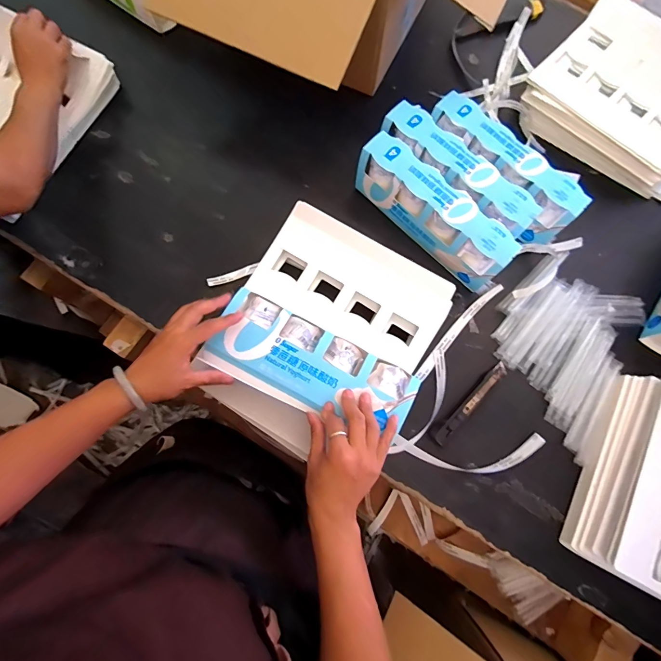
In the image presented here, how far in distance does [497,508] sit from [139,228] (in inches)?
27.74

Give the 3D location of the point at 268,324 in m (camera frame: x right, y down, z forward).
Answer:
(-0.082, -0.007, 0.484)

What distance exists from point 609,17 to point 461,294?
23.16 inches

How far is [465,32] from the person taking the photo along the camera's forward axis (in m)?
0.71

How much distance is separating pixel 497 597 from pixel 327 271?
612mm

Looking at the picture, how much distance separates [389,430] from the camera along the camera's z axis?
1.459 feet

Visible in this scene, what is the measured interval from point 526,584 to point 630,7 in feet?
3.43

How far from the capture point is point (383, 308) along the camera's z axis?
0.55 metres

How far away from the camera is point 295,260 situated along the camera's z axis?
55.8 cm

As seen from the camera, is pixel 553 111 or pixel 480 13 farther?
pixel 553 111

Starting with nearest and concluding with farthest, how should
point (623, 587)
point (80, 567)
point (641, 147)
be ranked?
point (80, 567) → point (623, 587) → point (641, 147)

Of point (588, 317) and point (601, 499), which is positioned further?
point (588, 317)

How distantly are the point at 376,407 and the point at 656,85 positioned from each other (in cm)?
74.7

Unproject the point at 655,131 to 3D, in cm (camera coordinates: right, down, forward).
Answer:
(54.9, -33.7, 61.5)

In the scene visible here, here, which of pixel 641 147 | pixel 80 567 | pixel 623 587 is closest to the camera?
pixel 80 567

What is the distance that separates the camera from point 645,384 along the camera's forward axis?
0.53 m

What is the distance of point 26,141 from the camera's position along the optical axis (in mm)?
490

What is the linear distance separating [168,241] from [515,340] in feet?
1.90

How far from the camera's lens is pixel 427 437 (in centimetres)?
53.4

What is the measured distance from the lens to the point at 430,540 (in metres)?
0.61

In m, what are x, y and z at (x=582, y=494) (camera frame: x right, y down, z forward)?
(0.361, 0.235, 0.521)

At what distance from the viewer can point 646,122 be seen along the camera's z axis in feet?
2.02
